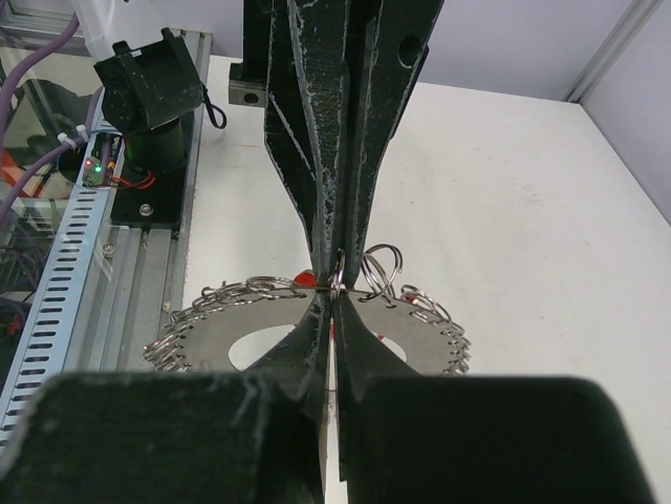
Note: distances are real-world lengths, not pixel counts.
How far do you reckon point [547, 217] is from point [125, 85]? 0.543 m.
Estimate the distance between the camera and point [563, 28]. 0.731 m.
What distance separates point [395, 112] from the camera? 0.133 m.
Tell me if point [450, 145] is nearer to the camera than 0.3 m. No.
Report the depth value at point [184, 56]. 0.388 m.
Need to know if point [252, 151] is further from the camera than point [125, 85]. Yes.
